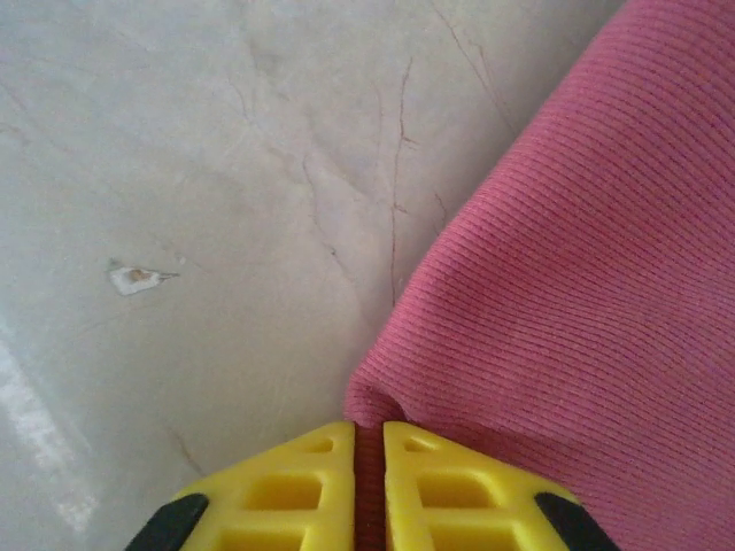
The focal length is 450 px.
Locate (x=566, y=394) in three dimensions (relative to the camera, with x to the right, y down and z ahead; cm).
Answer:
(4.4, 2.5, 9.6)

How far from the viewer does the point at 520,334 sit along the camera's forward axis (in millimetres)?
94

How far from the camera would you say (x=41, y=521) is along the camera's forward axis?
0.08 meters

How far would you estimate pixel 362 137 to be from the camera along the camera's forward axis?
9.3 cm

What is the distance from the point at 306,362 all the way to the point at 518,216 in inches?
2.05

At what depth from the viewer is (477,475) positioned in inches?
2.74

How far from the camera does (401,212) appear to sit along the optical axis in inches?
3.83

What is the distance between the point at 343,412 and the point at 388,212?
0.140 ft

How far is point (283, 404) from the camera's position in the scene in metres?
0.09

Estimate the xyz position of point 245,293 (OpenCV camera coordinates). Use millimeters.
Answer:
(-23, 3, 89)

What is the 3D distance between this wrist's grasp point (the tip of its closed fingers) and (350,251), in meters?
0.04

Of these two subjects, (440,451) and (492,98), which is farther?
(492,98)

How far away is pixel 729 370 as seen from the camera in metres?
0.11

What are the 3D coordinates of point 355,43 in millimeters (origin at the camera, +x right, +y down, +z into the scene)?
(-1, -47, 90)

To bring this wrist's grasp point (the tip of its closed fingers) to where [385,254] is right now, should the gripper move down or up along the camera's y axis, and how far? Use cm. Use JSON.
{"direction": "up", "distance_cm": 4.0}

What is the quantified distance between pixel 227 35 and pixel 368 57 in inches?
1.07

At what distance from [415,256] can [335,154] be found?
0.03 meters

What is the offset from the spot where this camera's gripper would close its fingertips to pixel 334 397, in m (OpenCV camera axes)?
(-0.007, -0.009, 0.005)

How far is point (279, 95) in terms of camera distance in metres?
0.09

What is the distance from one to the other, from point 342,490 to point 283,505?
0.01 metres

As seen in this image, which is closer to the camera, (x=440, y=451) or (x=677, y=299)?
(x=440, y=451)

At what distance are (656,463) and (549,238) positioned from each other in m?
0.06

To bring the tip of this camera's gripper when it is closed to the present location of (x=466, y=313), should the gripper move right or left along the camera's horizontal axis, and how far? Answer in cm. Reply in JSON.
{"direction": "right", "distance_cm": 1.9}

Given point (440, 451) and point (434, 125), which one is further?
point (434, 125)

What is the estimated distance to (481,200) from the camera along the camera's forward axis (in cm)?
8.9
